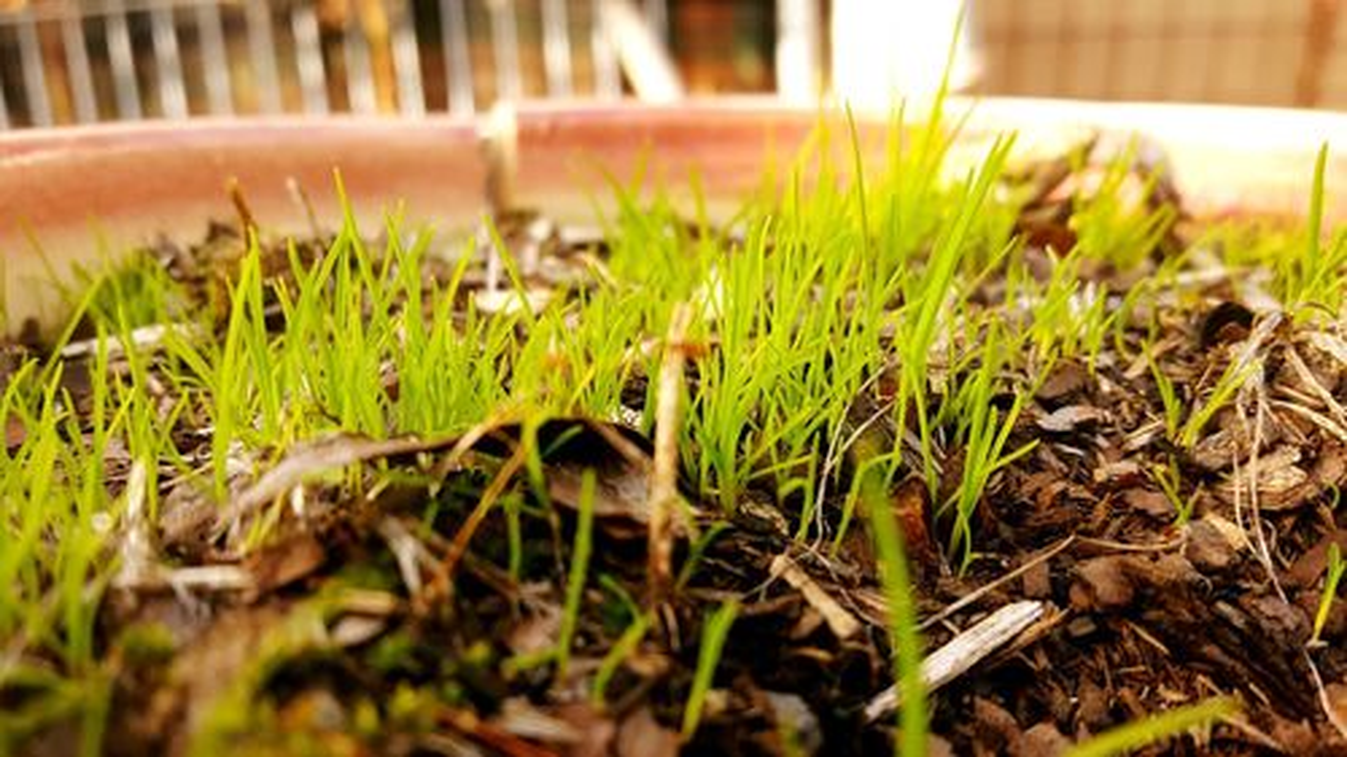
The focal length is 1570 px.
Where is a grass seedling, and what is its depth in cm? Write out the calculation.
Location: (981, 435)
Edges: (960, 569), (1000, 327)
Span in pixels = sqrt((1000 - 960)**2 + (569 - 327)**2) = 245 px
Physical span ~ 5.0 cm
Distance from the camera = focal length * physical span / span in pixels = 1570 * 5.0 / 245 = 32.0 cm
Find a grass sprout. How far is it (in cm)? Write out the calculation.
Location: (707, 664)
Edges: (685, 739), (728, 602)
Span in pixels = sqrt((728 - 685)**2 + (739 - 602)**2) = 144 px
Physical span ~ 2.2 cm
Distance from the camera = focal length * physical span / span in pixels = 1570 * 2.2 / 144 = 24.0 cm
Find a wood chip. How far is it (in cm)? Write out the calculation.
Location: (963, 653)
Edges: (866, 717), (1041, 602)
Span in pixels = sqrt((1041 - 866)**2 + (717 - 602)**2) = 209 px
Physical span ~ 3.9 cm
Distance from the camera = focal length * physical span / span in pixels = 1570 * 3.9 / 209 = 29.3 cm
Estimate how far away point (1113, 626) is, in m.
0.306
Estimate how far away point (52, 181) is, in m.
0.412
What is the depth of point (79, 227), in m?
0.420
